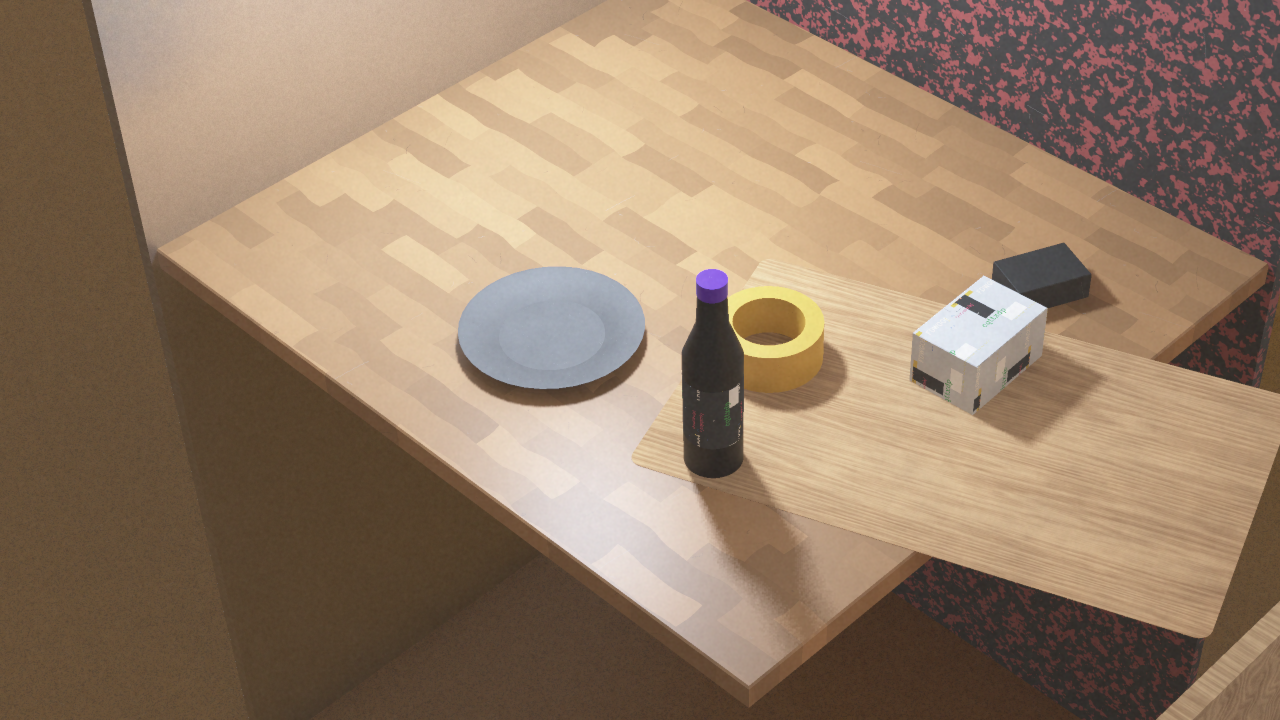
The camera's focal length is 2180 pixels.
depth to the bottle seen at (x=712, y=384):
2.07 metres
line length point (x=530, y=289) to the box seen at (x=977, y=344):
0.49 metres
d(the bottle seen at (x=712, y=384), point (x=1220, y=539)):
0.51 metres
